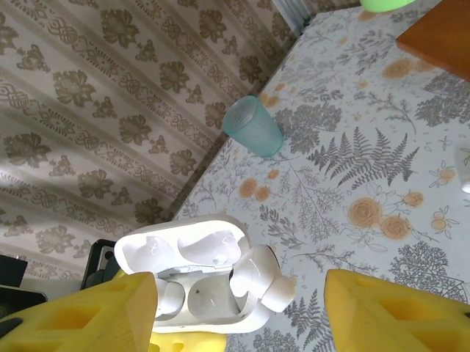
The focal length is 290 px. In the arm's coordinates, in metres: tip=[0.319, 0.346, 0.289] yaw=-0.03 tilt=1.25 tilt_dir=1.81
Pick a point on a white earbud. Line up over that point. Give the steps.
White earbud: at (266, 278)
Where the gripper would land: (260, 293)
Gap right in the picture ≈ 0.003 m
Gap up in the picture ≈ 0.004 m
Picture right, in the arm's axes = (cos(yaw), sin(yaw)) = (cos(-0.03), sin(-0.03)) = (1.000, -0.030)
Picture up, in the arm's axes = (-sin(yaw), cos(yaw)) = (0.030, 1.000)
Move = gap right × picture right + gap up × picture up = 0.003 × (1.000, -0.030) + 0.004 × (0.030, 1.000) = (0.003, 0.004) m
Goal = tip + move = (0.319, 0.346) + (0.003, 0.004) = (0.322, 0.350) m
Distance to move = √(0.003² + 0.004²) = 0.005 m
Lined up before moving (within 0.02 m)? 0.005 < 0.02, so yes
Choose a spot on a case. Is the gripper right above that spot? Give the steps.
Case: at (197, 283)
Where the gripper would land: (260, 293)
Gap right in the picture ≈ -0.026 m
Gap up in the picture ≈ 0.008 m
Picture right, in the arm's axes = (cos(yaw), sin(yaw)) = (cos(-0.03), sin(-0.03)) = (1.000, -0.030)
Picture up, in the arm's axes = (-sin(yaw), cos(yaw)) = (0.030, 1.000)
Move = gap right × picture right + gap up × picture up = -0.026 × (1.000, -0.030) + 0.008 × (0.030, 1.000) = (-0.026, 0.009) m
Goal = tip + move = (0.319, 0.346) + (-0.026, 0.009) = (0.293, 0.355) m
Distance to move = √((-0.026)² + 0.009²) = 0.028 m
Lined up (within 0.02 m)? 0.028 ≥ 0.02, so no
